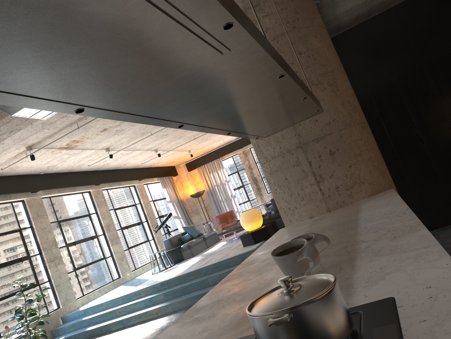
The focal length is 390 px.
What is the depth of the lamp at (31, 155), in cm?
714.0
